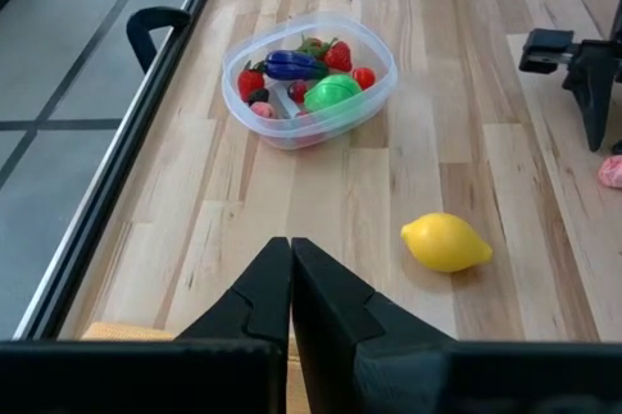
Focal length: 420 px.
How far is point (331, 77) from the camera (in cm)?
42.1
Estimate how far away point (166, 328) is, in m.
0.34
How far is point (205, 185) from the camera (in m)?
0.43
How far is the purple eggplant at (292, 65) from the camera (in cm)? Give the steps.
Actual size ≈ 6.9 cm
Opposite edges: (266, 65), (326, 65)
Apparent size = 326 − 266 = 60 px
Distance = focal length × actual size / apparent size = 420 × 6.9 / 60 = 48.3 cm
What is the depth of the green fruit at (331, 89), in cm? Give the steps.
Actual size ≈ 5.6 cm
Opposite edges: (304, 103), (355, 79)
Apparent size = √((355 − 304)² + (103 − 79)²) = 56 px
Distance = focal length × actual size / apparent size = 420 × 5.6 / 56 = 42.0 cm
